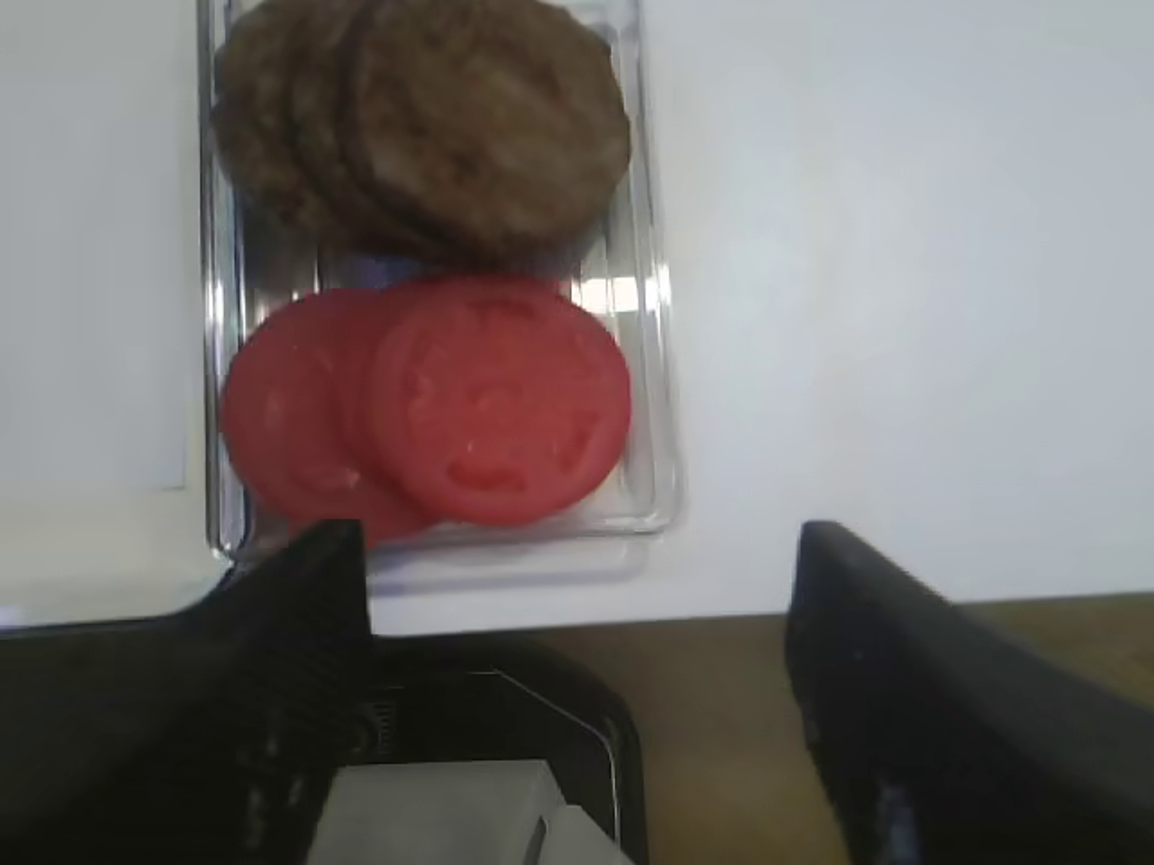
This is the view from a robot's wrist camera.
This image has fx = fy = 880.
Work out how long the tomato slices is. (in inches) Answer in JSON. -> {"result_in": 4.7}
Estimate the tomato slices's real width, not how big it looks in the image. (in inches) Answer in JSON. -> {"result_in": 3.0}
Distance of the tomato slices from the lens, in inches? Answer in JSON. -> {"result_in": 10.2}
